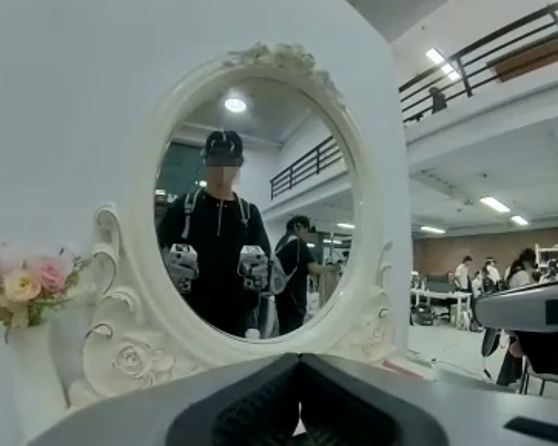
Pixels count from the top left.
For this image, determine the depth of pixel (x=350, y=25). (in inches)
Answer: 27.8 inches.
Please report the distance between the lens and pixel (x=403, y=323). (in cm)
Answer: 59.3 centimeters.
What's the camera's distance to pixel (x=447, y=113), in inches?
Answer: 91.4 inches.
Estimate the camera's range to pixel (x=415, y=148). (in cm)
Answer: 296.6 centimeters.
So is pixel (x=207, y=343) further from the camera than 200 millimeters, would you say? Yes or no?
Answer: Yes.
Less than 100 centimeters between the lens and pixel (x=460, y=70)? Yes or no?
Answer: No.
